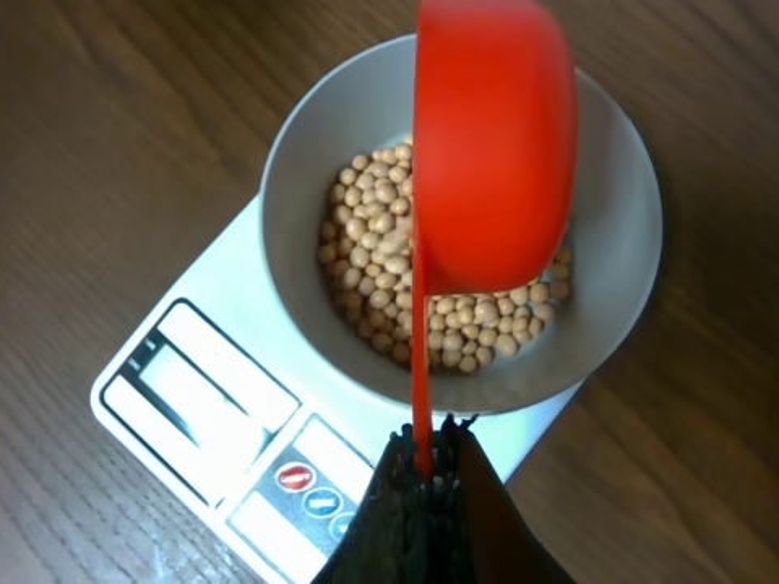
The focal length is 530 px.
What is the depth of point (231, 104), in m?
0.258
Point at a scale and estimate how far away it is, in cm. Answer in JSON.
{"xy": [257, 432], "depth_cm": 21.0}
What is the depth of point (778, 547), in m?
0.220
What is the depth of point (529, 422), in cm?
20.8
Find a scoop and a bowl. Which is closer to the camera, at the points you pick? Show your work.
Scoop: pixel (495, 91), depth ≈ 9.0 cm
Bowl: pixel (351, 114), depth ≈ 17.8 cm
Compare the depths: 9.0 < 17.8
Closer: scoop
